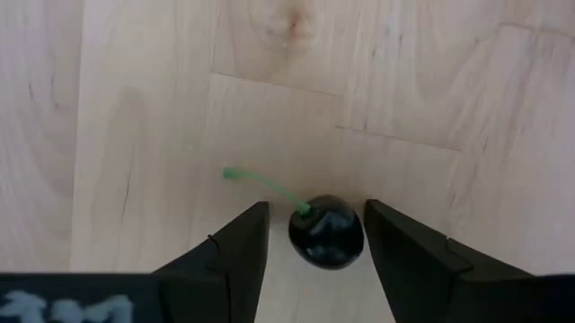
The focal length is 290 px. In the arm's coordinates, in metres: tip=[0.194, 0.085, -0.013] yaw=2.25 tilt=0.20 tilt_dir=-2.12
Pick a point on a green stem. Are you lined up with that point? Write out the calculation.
Green stem: at (283, 191)
Where the gripper would land: (317, 212)
Error right in the picture ≈ -0.012 m
Error up in the picture ≈ 0.009 m
Picture right, in the arm's axes = (cos(yaw), sin(yaw)) = (cos(2.25), sin(2.25)) = (-0.628, 0.778)
Picture up, in the arm's axes = (-sin(yaw), cos(yaw)) = (-0.778, -0.628)
Move = error right × picture right + error up × picture up = -0.012 × (-0.628, 0.778) + 0.009 × (-0.778, -0.628) = (0.001, -0.015) m
Goal = tip + move = (0.194, 0.085) + (0.001, -0.015) = (0.195, 0.070) m
Distance to move = √(0.001² + (-0.015)²) = 0.015 m
Lined up (within 0.02 m)? 0.015 < 0.02, so yes
